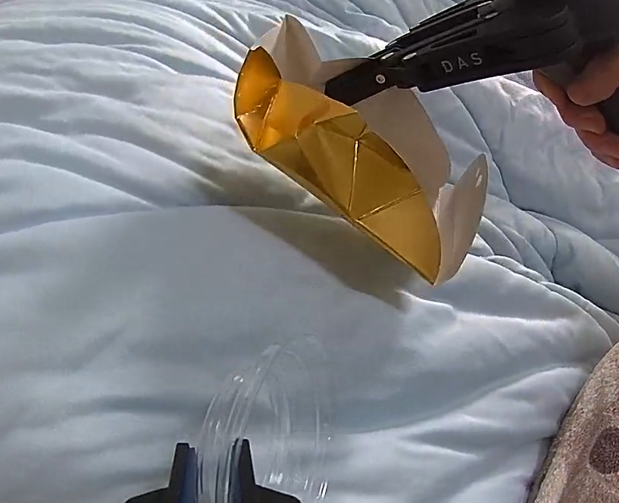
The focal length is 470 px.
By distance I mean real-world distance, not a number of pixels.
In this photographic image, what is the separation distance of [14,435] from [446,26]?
0.284 metres

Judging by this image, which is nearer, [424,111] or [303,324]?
[303,324]

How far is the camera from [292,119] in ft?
0.649

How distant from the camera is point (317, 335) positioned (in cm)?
19.8

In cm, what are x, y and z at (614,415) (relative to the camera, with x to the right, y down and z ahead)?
(18.4, 8.1, 21.8)

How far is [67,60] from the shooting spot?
0.234 m

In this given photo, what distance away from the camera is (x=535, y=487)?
225 millimetres

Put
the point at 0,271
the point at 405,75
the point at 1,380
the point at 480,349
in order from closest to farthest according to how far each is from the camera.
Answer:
the point at 1,380 → the point at 0,271 → the point at 405,75 → the point at 480,349

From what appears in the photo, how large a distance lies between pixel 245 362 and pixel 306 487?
0.054 meters

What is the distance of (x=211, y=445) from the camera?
148 mm

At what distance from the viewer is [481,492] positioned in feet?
0.651

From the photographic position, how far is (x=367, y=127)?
0.659ft

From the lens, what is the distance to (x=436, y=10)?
56.6 cm

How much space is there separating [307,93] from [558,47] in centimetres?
11.3

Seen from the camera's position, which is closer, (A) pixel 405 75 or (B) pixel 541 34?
(B) pixel 541 34

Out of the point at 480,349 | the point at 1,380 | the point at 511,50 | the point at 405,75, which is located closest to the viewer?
the point at 1,380

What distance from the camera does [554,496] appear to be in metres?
0.210

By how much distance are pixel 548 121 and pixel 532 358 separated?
267mm

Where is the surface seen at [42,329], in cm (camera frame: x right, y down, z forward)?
(-9.5, 2.5, 14.5)

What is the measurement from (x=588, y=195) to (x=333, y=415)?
0.366 m

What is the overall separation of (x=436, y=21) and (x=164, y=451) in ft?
0.871

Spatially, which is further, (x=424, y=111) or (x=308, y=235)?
(x=424, y=111)

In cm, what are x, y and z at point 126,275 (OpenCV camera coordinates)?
(-7.0, 0.8, 17.1)
